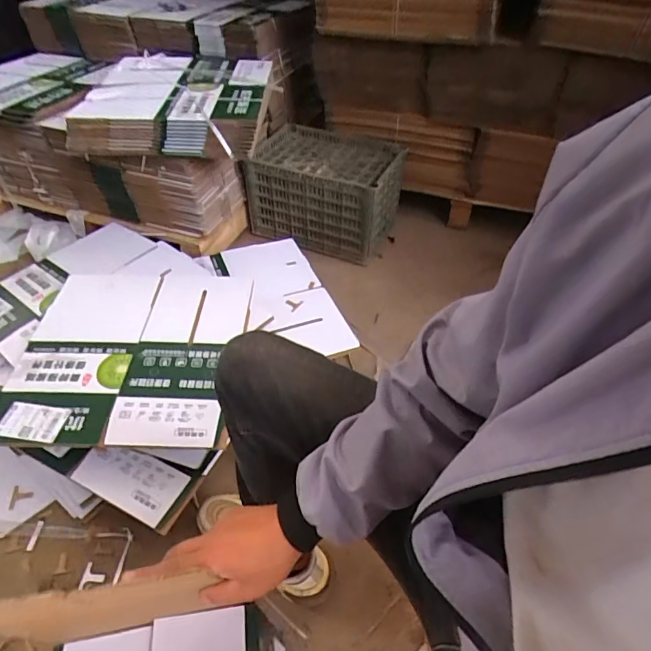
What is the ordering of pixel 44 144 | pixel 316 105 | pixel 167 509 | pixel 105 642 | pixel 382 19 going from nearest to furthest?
pixel 105 642 < pixel 167 509 < pixel 382 19 < pixel 44 144 < pixel 316 105

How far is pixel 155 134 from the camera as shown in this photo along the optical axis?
44.38 inches

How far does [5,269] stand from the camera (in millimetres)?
1440

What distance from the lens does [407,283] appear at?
1573 millimetres

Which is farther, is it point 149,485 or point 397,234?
point 397,234

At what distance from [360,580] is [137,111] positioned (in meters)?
1.397

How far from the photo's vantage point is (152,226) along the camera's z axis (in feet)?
4.524

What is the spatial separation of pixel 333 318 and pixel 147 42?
4.349 feet

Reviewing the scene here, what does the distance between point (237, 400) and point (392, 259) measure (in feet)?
3.556

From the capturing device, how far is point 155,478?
905 millimetres

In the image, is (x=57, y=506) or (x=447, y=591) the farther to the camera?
(x=57, y=506)

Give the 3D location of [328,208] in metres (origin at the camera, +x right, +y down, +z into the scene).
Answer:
(0.009, -0.368, 1.355)

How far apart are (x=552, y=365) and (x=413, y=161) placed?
1.280 m

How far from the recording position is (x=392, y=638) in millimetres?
779

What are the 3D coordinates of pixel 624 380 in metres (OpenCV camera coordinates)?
(0.153, 0.028, 0.221)

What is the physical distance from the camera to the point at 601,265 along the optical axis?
23.7cm

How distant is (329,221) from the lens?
1.391m

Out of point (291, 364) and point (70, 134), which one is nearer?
point (291, 364)

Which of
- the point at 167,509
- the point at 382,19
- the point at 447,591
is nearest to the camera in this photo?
the point at 447,591

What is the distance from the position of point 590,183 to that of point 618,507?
0.191m

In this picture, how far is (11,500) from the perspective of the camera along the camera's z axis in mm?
947

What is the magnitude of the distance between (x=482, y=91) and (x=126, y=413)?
1214 mm

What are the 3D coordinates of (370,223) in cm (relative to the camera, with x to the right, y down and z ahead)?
(14.7, -33.2, 141.2)
